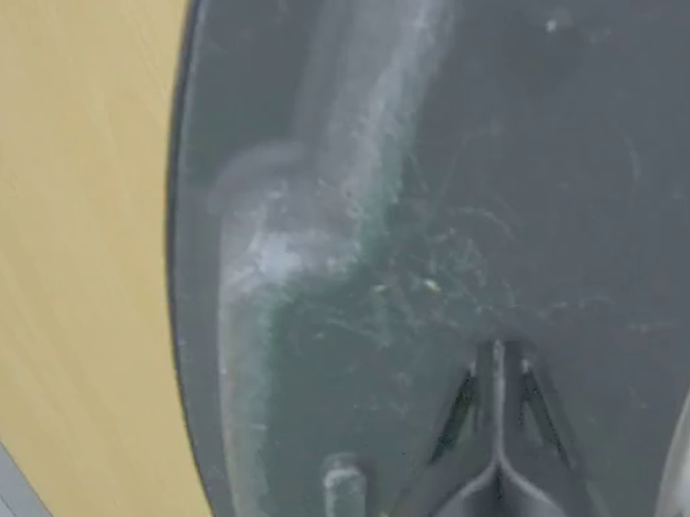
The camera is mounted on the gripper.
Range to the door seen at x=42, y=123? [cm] 42.2 cm.
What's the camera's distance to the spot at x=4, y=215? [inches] It's roughly 17.0 in from the lens.
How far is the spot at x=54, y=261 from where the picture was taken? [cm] Close to 45.2 cm.
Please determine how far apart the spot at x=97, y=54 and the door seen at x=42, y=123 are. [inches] My estimate is 1.9 in.
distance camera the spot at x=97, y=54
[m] I'd say 0.417 m.
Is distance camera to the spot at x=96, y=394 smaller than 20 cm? no
